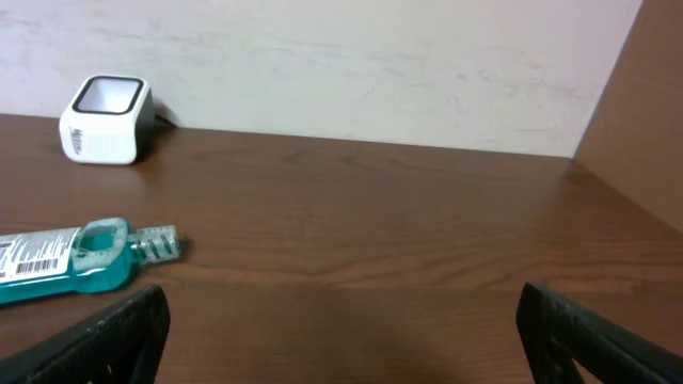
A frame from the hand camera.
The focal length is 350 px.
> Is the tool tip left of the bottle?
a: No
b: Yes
a
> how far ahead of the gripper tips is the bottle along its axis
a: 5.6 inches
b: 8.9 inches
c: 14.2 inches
a
